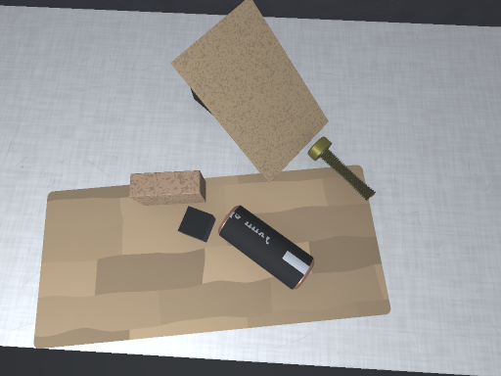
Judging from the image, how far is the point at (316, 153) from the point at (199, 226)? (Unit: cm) Around 20.6 cm
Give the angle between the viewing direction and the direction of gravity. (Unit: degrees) Around 15 degrees
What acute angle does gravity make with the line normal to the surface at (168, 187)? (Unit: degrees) Around 0 degrees
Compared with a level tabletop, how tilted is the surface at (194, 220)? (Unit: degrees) Around 0 degrees
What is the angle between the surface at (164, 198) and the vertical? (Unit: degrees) Around 2 degrees
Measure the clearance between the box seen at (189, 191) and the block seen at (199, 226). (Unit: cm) Around 1.2 cm
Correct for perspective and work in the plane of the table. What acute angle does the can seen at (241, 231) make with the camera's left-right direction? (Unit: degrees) Around 36 degrees
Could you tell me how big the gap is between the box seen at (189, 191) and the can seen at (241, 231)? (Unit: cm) Around 4.7 cm
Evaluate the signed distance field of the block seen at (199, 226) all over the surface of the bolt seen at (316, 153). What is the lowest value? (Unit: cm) Around 17.5 cm
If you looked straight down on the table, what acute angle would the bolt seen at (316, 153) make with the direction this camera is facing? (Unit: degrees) Around 43 degrees
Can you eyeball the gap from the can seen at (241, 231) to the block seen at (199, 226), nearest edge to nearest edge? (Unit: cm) Around 1.4 cm
